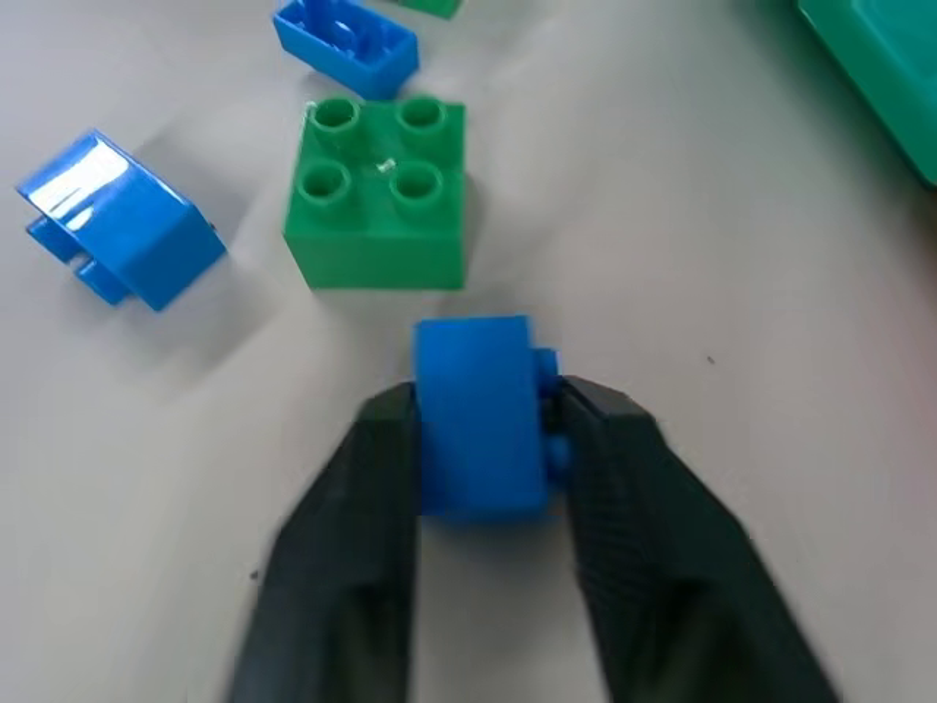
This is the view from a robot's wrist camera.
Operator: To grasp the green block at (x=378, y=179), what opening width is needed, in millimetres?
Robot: approx. 30 mm
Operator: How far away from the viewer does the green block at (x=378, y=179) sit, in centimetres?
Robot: approx. 10.5 cm
